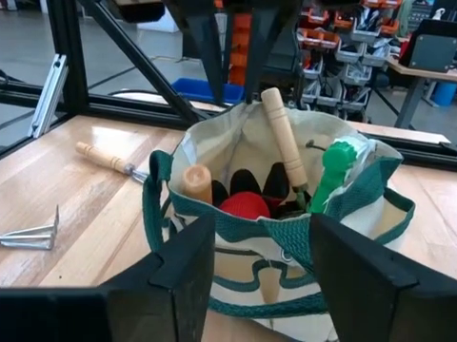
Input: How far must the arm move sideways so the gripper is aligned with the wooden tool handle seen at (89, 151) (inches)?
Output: left: 8.3 in
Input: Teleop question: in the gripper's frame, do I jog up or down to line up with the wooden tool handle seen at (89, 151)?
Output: down
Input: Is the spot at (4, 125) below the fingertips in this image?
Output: no
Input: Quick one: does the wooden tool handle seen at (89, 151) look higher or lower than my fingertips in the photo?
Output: higher
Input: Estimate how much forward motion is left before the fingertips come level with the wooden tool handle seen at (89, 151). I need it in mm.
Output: 318 mm
